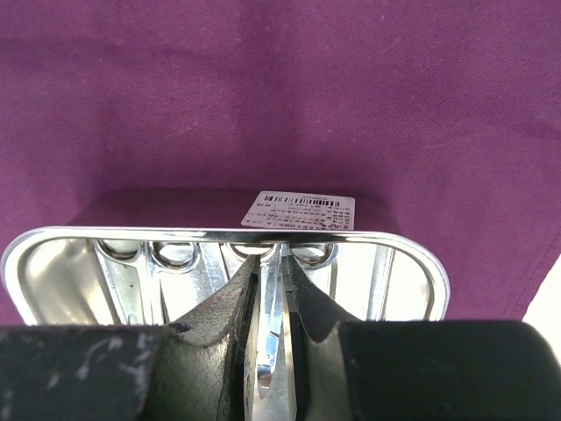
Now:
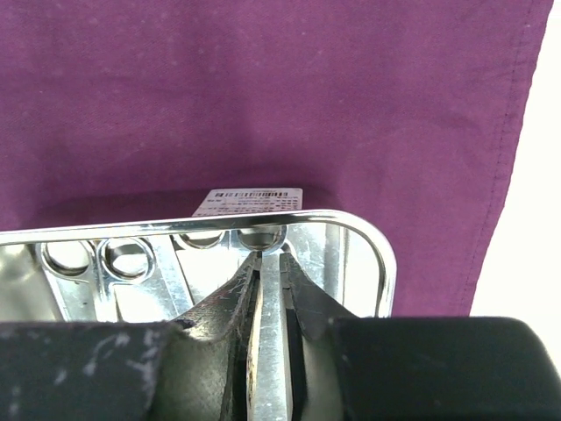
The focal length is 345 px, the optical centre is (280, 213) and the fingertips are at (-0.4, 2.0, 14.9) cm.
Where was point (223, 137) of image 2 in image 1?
[280, 124]
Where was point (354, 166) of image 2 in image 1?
[416, 169]
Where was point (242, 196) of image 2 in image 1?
[292, 202]
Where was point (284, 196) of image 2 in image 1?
[336, 207]
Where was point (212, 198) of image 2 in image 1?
[261, 202]
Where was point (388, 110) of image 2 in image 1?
[464, 111]
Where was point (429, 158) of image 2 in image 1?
[502, 169]
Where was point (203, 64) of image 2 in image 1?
[269, 43]
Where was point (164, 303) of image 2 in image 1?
[205, 293]
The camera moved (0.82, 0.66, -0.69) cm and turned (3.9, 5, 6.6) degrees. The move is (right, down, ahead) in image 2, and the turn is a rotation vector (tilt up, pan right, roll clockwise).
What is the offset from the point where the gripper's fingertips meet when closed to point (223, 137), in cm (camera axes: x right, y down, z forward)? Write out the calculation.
Same point in image 1: (280, 124)
Lens distortion: small
Corrected for the turn = (280, 124) rotated by (-3.9, -5, -6.6) degrees = (241, 151)
Disparity in x = 241 - 223 = 18 px
Pixels from centre = 241 - 280 = -39 px
Depth = (focal length · move right - pixels from centre · move ahead) / disparity = (345 · 0.82 - (-39) · (-0.69)) / 18 = (282.9 - 26.91) / 18 = 255.99 / 18 = 14.2 cm
Right of the camera = (x - centre x) · depth / focal length = (223 - 280) · 14.2 / 345 = -2.3 cm
Down from the camera = (y - centre y) · depth / focal length = (137 - 213) · 14.2 / 345 = -3.1 cm
Offset = (right, down, depth) - fingertips = (-2.3, -3.1, 14.2) - (-0.4, 2.0, 14.9) = (-1.9, -5.1, -0.7) cm
Between the fingers? no
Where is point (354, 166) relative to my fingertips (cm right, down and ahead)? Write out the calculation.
Same point in image 1: (416, 169)
Lens distortion: small
Corrected for the turn = (416, 169) rotated by (-3.9, -5, -6.6) degrees = (377, 181)
Disparity in x = 377 - 354 = 23 px
Pixels from centre = 377 - 280 = 97 px
Depth = (focal length · move right - pixels from centre · move ahead) / disparity = (345 · 0.82 - 97 · (-0.69)) / 23 = (282.9 - (-66.93)) / 23 = 349.83 / 23 = 15.2 cm
Right of the camera = (x - centre x) · depth / focal length = (354 - 280) · 15.2 / 345 = 3.3 cm
Down from the camera = (y - centre y) · depth / focal length = (166 - 213) · 15.2 / 345 = -2.1 cm
Offset = (right, down, depth) - fingertips = (3.3, -2.1, 15.2) - (-0.4, 2.0, 14.9) = (3.7, -4.1, 0.3) cm
Between the fingers? no
